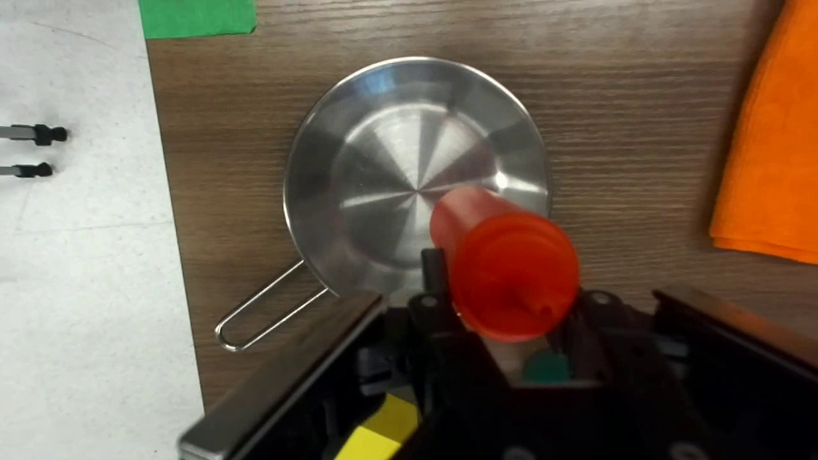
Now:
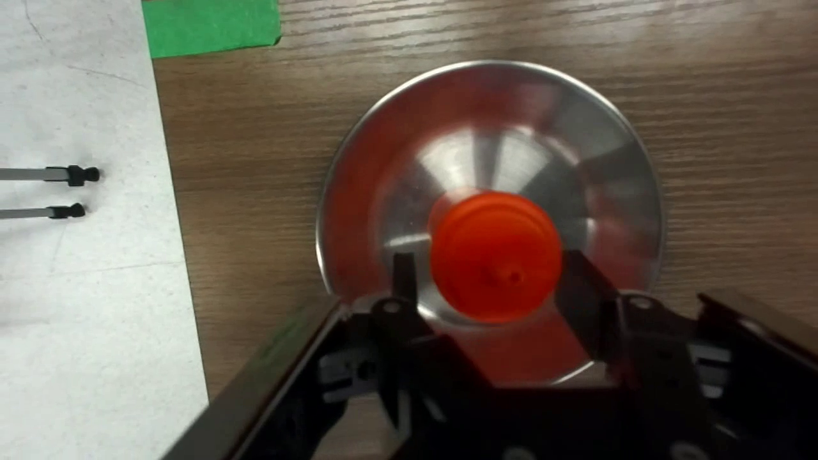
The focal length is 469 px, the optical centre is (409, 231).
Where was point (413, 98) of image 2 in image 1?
[362, 84]
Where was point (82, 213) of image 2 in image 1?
[49, 173]
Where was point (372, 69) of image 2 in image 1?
[332, 57]
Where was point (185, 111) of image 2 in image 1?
[174, 85]
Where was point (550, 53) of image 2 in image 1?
[474, 51]
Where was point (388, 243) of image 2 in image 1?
[343, 200]
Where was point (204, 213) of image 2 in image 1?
[189, 171]
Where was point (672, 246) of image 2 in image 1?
[564, 208]
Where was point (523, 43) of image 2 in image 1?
[452, 43]
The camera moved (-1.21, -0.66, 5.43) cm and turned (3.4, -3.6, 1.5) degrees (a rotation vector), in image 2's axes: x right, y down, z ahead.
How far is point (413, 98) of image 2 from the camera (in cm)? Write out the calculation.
Match in image 1: (362, 84)
Lens distortion: small
Corrected for the turn = (362, 84) rotated by (-3.4, 3.6, -1.5) degrees = (389, 115)
Parallax in x = 389 - 413 = -24 px
Pixels from centre = 389 - 409 = -20 px
Depth = (focal length · move right - pixels from centre · move ahead) / parallax = (469 · (-1.21) - (-20) · 5.43) / (-24) = (-567.49 - (-108.6)) / (-24) = -458.89 / (-24) = 19.1 cm
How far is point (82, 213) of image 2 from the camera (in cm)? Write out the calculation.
Match in image 1: (49, 173)
Lens distortion: small
Corrected for the turn = (49, 173) rotated by (-3.4, 3.6, -1.5) degrees = (94, 212)
Parallax in x = 94 - 82 = 12 px
Pixels from centre = 94 - 409 = -315 px
Depth = (focal length · move right - pixels from centre · move ahead) / parallax = (469 · (-1.21) - (-315) · 5.43) / 12 = (-567.49 - (-1710.45)) / 12 = 1142.96 / 12 = 95.2 cm
